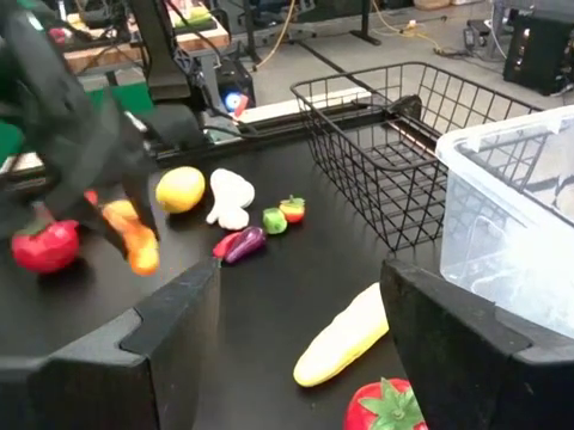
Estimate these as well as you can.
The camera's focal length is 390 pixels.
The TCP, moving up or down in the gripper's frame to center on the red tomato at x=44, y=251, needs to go 137 mm down.
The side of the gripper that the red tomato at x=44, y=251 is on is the left.
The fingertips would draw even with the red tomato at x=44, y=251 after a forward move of 293 mm.
